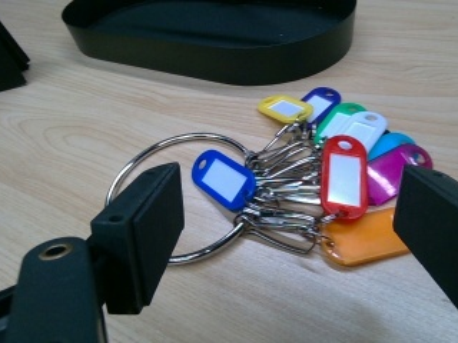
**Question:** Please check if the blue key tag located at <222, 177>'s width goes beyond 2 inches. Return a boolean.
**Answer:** False

